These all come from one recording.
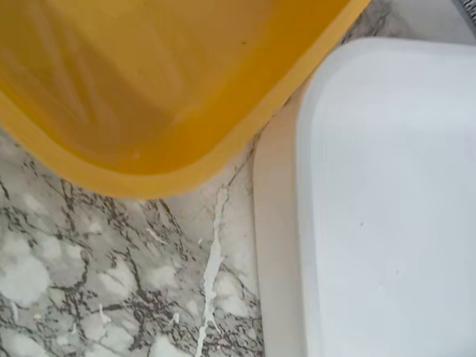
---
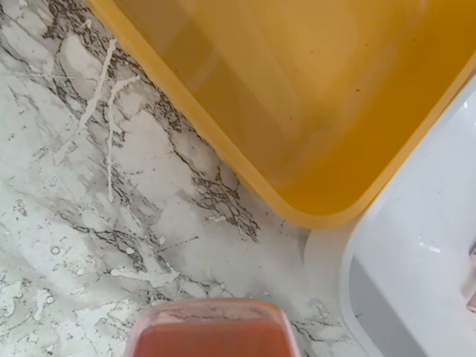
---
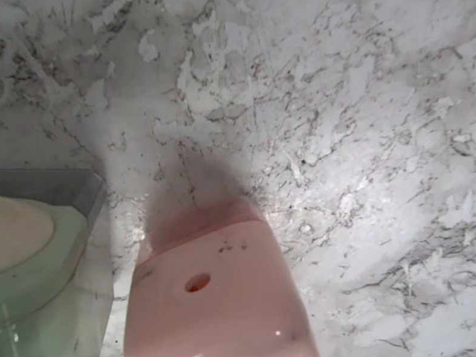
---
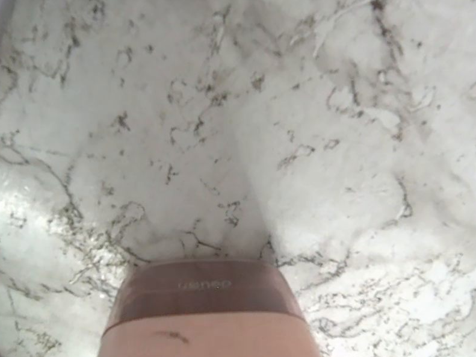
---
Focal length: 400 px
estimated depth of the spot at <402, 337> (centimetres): 15.4
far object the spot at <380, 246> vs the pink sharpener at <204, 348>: spot at <380, 246>
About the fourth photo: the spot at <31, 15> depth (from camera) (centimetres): 10.5
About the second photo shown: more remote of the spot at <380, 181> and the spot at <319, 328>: spot at <319, 328>
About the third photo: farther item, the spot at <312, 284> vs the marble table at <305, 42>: spot at <312, 284>
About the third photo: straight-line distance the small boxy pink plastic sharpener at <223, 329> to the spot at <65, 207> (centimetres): 6.0
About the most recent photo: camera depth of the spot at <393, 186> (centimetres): 13.4
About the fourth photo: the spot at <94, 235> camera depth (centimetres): 12.5
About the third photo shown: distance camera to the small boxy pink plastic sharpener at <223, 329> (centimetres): 9.9
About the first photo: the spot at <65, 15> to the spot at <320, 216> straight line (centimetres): 17.8
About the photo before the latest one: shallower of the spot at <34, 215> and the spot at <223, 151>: spot at <34, 215>
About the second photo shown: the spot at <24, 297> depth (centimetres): 23.9
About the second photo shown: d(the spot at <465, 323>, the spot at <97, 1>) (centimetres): 41.8
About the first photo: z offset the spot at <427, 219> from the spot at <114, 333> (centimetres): 10.8
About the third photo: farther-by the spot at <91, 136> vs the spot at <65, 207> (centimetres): 3.6
